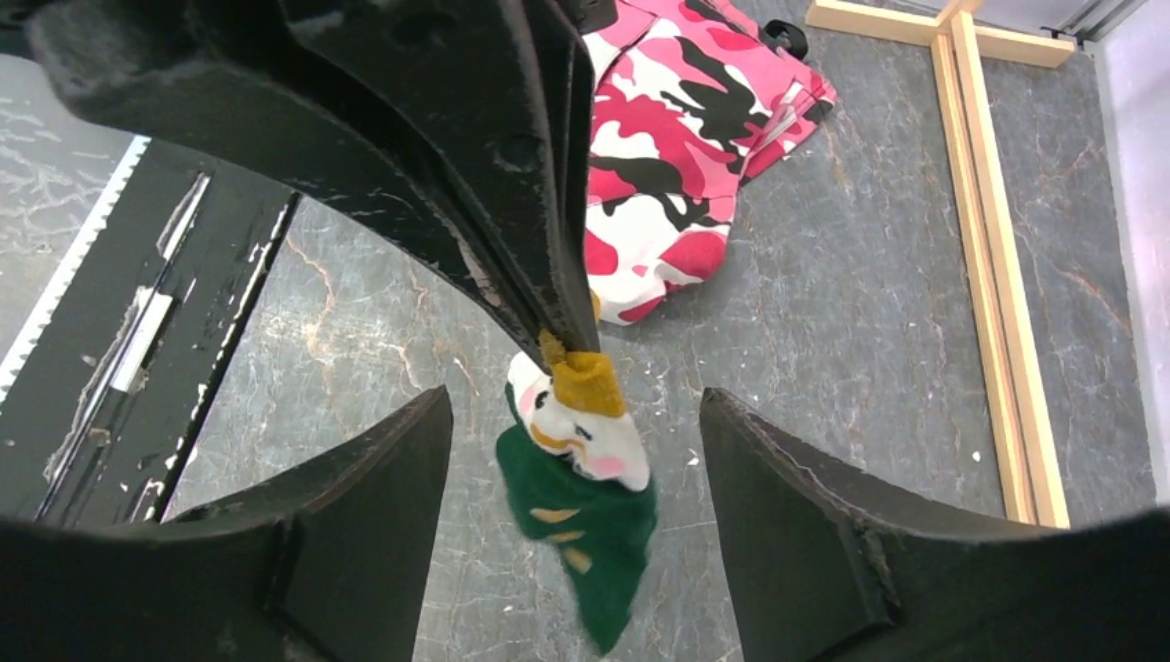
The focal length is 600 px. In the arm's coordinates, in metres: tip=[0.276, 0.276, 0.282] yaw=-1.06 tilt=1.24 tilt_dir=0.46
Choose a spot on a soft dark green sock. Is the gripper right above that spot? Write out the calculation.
Soft dark green sock: pixel (578, 513)
Spot straight below the gripper: (575, 400)
Offset right in the picture ≈ 0.007 m
Offset up in the picture ≈ -0.025 m
Picture right, in the arm's axes = (cos(yaw), sin(yaw)) = (cos(-1.06), sin(-1.06)) = (0.489, -0.872)
Picture up, in the arm's axes = (-sin(yaw), cos(yaw)) = (0.872, 0.489)
Move = offset right × picture right + offset up × picture up = 0.007 × (0.489, -0.872) + (-0.025) × (0.872, 0.489) = (-0.018, -0.018) m
Goal = tip + move = (0.276, 0.276) + (-0.018, -0.018) = (0.258, 0.258) m
Length of the move = √((-0.018)² + (-0.018)²) = 0.025 m
Lined up (within 0.02 m)? 0.025 ≥ 0.02, so no
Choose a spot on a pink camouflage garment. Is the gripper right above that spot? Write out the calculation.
Pink camouflage garment: pixel (708, 102)
Spot straight below the gripper: (575, 400)
Offset right in the picture ≈ 0.141 m
Offset up in the picture ≈ 0.306 m
Picture right, in the arm's axes = (cos(yaw), sin(yaw)) = (cos(-1.06), sin(-1.06)) = (0.489, -0.872)
Picture up, in the arm's axes = (-sin(yaw), cos(yaw)) = (0.872, 0.489)
Move = offset right × picture right + offset up × picture up = 0.141 × (0.489, -0.872) + 0.306 × (0.872, 0.489) = (0.336, 0.027) m
Goal = tip + move = (0.276, 0.276) + (0.336, 0.027) = (0.612, 0.303) m
Length of the move = √(0.336² + 0.027²) = 0.337 m
Lined up (within 0.02 m)? 0.337 ≥ 0.02, so no
